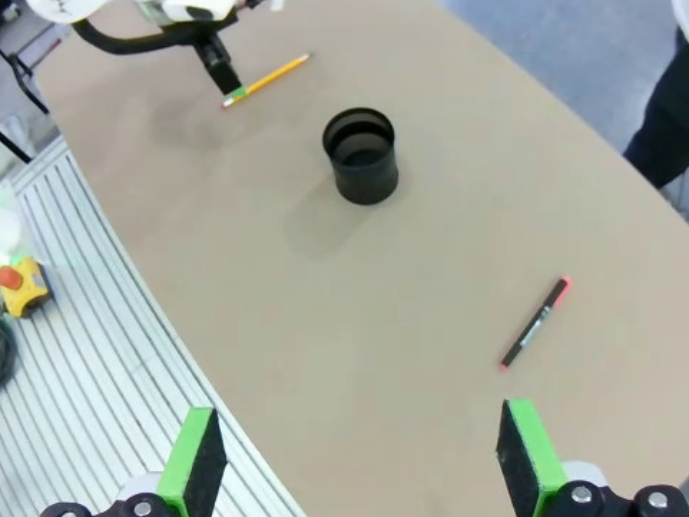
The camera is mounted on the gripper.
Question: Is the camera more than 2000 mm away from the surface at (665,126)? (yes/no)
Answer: no

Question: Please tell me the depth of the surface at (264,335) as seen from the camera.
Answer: approximately 619 mm

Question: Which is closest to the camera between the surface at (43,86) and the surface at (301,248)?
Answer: the surface at (301,248)

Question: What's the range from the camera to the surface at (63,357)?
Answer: approximately 797 mm

